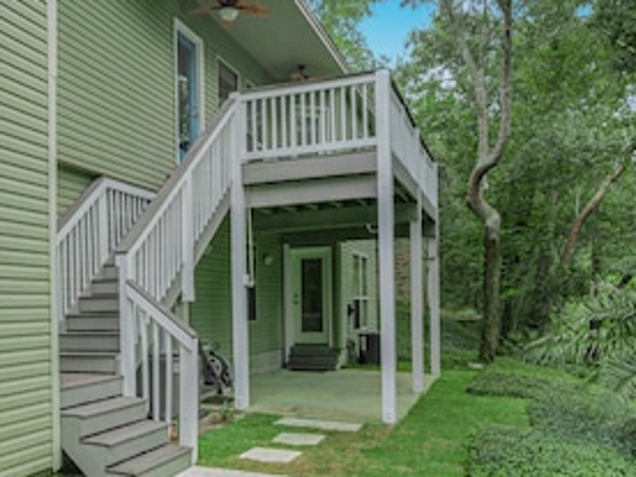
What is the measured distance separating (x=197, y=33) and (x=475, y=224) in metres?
11.4

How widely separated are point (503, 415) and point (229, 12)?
6.31m

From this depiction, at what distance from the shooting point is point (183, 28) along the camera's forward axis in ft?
29.2

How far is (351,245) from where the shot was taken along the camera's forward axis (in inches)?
587

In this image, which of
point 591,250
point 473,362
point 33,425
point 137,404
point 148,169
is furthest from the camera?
point 591,250

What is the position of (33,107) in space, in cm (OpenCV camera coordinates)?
(-217, -97, 455)

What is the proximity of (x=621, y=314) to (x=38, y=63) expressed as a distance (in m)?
5.14

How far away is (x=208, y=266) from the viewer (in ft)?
31.6

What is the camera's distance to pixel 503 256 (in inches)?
701

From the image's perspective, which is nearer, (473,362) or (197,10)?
(197,10)

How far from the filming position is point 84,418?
4.30 m

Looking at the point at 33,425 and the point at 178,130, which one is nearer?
the point at 33,425

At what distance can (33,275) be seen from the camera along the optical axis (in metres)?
4.35

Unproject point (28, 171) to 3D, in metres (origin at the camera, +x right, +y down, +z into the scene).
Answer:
(-2.16, -0.48, 4.41)

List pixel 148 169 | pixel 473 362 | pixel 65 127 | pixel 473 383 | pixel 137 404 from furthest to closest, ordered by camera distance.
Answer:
pixel 473 362
pixel 473 383
pixel 148 169
pixel 65 127
pixel 137 404

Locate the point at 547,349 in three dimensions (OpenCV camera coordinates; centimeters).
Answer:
(205, 104, 565)

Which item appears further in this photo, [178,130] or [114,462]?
[178,130]

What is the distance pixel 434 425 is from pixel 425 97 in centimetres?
1438

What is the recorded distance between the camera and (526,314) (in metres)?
17.3

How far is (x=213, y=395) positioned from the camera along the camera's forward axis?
8267mm

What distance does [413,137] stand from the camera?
29.5ft

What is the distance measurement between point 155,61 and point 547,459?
655 cm

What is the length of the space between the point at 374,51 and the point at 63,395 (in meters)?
19.8
